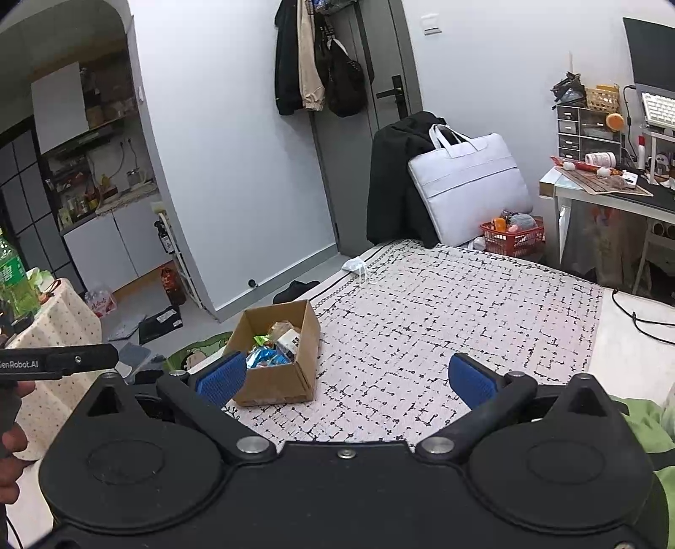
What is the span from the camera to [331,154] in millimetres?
1755

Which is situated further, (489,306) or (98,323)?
(98,323)

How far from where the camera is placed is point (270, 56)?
1.407 meters

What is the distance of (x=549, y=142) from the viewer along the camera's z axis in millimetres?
862

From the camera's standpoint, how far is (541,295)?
1.955 feet

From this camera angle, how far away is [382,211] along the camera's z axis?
933 mm

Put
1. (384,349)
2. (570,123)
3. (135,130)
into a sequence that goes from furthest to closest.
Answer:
(135,130) > (570,123) > (384,349)

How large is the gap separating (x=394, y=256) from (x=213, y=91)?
4.113 ft

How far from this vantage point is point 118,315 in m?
1.894

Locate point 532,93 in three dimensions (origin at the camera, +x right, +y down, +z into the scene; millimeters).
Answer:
(647, -641, 813)

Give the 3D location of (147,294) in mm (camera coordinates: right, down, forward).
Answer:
(-1541, 128, 2091)

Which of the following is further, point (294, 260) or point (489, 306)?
point (294, 260)

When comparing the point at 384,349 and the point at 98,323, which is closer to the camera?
the point at 384,349

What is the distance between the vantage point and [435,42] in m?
0.972

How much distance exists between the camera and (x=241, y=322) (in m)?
0.628

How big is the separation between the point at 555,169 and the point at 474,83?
539mm

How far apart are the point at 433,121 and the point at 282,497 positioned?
45.70 inches

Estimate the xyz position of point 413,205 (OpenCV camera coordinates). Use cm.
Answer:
(19.4, -21.1, 88.2)

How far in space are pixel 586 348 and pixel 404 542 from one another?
60.3 cm

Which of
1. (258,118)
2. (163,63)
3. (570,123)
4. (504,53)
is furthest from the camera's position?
(258,118)

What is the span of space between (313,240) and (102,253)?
5.850ft

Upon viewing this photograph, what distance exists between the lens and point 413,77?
1140mm

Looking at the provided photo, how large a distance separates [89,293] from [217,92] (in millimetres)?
1857
